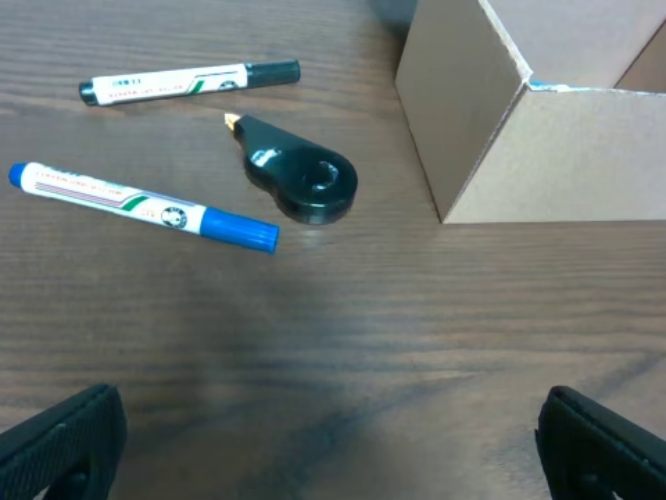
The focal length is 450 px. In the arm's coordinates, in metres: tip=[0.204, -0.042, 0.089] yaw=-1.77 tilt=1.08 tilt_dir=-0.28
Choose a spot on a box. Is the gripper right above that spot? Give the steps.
Box: pixel (584, 104)
Where the gripper would land: (284, 484)
Gap right in the picture ≈ 0.115 m
Gap up in the picture ≈ 0.139 m
Picture right, in the arm's axes = (cos(yaw), sin(yaw)) = (cos(-1.77), sin(-1.77)) = (-0.198, -0.980)
Picture up, in the arm's axes = (-sin(yaw), cos(yaw)) = (0.980, -0.198)
Move = gap right × picture right + gap up × picture up = 0.115 × (-0.198, -0.980) + 0.139 × (0.980, -0.198) = (0.113, -0.140) m
Goal = tip + move = (0.204, -0.042) + (0.113, -0.140) = (0.317, -0.182) m
Distance to move = √(0.113² + (-0.140)²) = 0.180 m
Lined up (within 0.02 m)? 0.180 ≥ 0.02, so no
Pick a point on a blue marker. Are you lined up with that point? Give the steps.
Blue marker: pixel (45, 181)
Where the gripper would land: (284, 484)
Gap right in the picture ≈ -0.130 m
Gap up in the picture ≈ 0.130 m
Picture right, in the arm's axes = (cos(yaw), sin(yaw)) = (cos(-1.77), sin(-1.77)) = (-0.198, -0.980)
Picture up, in the arm's axes = (-sin(yaw), cos(yaw)) = (0.980, -0.198)
Move = gap right × picture right + gap up × picture up = -0.130 × (-0.198, -0.980) + 0.130 × (0.980, -0.198) = (0.153, 0.102) m
Goal = tip + move = (0.204, -0.042) + (0.153, 0.102) = (0.357, 0.060) m
Distance to move = √(0.153² + 0.102²) = 0.184 m
Lined up (within 0.02 m)? 0.184 ≥ 0.02, so no
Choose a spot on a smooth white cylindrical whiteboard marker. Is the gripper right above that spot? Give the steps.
Smooth white cylindrical whiteboard marker: pixel (107, 90)
Where the gripper would land: (284, 484)
Gap right in the picture ≈ -0.121 m
Gap up in the picture ≈ 0.205 m
Picture right, in the arm's axes = (cos(yaw), sin(yaw)) = (cos(-1.77), sin(-1.77)) = (-0.198, -0.980)
Picture up, in the arm's axes = (-sin(yaw), cos(yaw)) = (0.980, -0.198)
Move = gap right × picture right + gap up × picture up = -0.121 × (-0.198, -0.980) + 0.205 × (0.980, -0.198) = (0.225, 0.078) m
Goal = tip + move = (0.204, -0.042) + (0.225, 0.078) = (0.429, 0.036) m
Distance to move = √(0.225² + 0.078²) = 0.238 m
Lined up (within 0.02 m)? 0.238 ≥ 0.02, so no
